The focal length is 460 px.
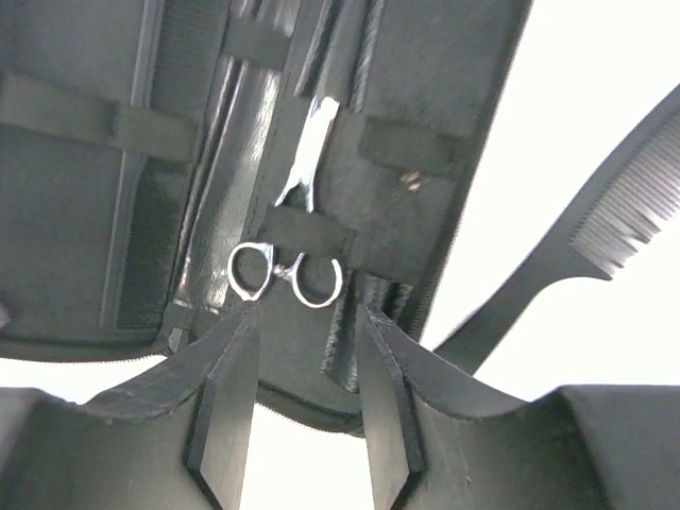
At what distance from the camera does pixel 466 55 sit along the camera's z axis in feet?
0.640

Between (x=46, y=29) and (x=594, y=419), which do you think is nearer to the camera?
(x=594, y=419)

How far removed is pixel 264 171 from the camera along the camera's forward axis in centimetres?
21.6

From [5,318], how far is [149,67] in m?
0.126

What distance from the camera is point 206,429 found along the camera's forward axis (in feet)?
0.239

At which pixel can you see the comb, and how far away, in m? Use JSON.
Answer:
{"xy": [634, 202], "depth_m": 0.190}

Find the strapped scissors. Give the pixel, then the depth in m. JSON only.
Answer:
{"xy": [310, 151], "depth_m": 0.210}

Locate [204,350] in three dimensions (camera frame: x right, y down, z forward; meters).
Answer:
(-0.029, 0.021, 0.098)

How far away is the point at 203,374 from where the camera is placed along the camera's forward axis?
0.084 meters

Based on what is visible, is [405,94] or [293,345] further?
[293,345]

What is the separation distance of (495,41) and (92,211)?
0.614 feet

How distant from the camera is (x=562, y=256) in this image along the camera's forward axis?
0.198m

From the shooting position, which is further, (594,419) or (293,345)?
(293,345)

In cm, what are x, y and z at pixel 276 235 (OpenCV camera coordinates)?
(-3.0, -0.9, 21.4)

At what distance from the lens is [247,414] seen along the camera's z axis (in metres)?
0.118

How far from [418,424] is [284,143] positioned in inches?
6.66

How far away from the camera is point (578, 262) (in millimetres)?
197

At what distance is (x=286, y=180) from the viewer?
214 millimetres

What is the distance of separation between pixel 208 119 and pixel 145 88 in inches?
1.18
